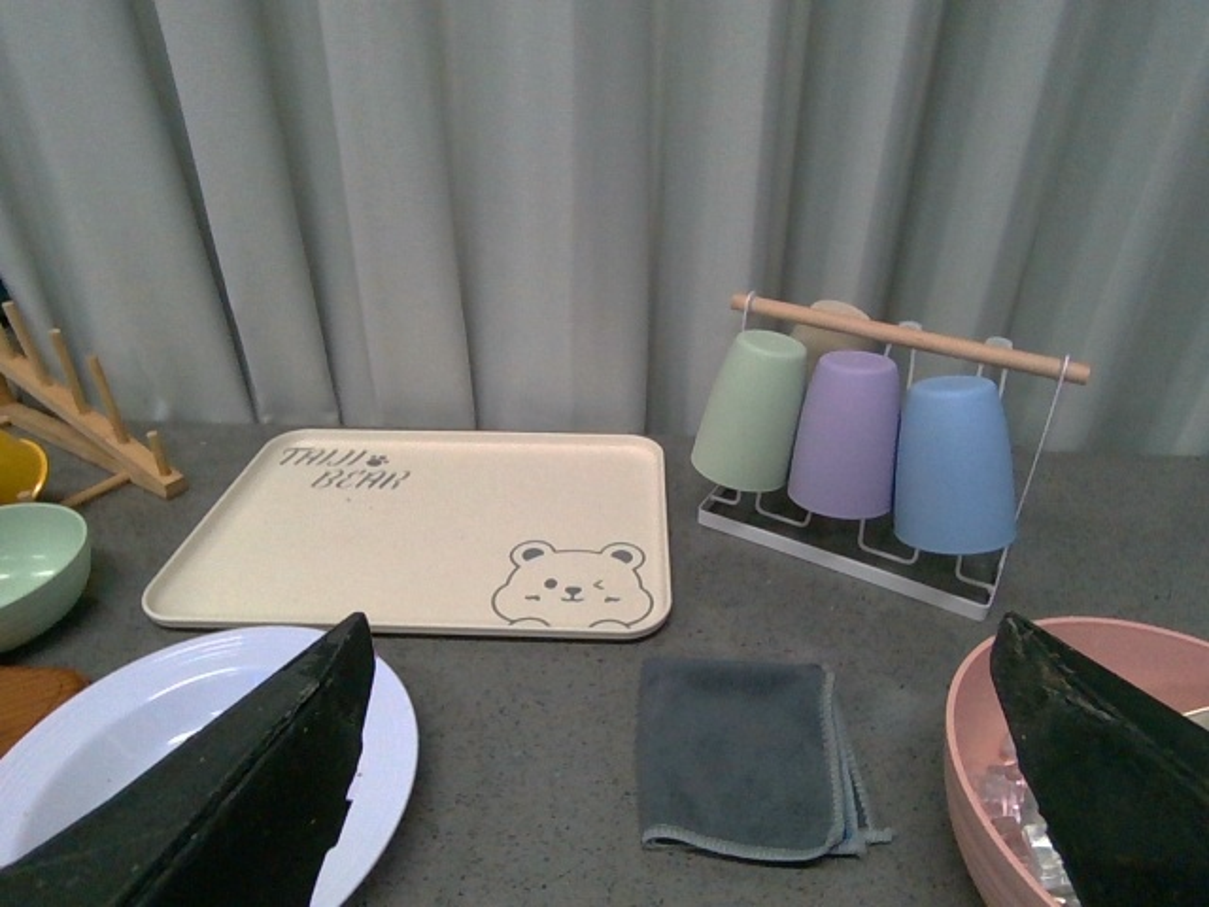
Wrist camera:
The real width of the grey cloth is roughly thirteen centimetres.
The image puts the grey cloth at a depth of forty-three centimetres.
From where the picture was taken, the plate is about forty-one centimetres away.
Of the pink bowl and the cup stand, the one farther from the camera is the cup stand.
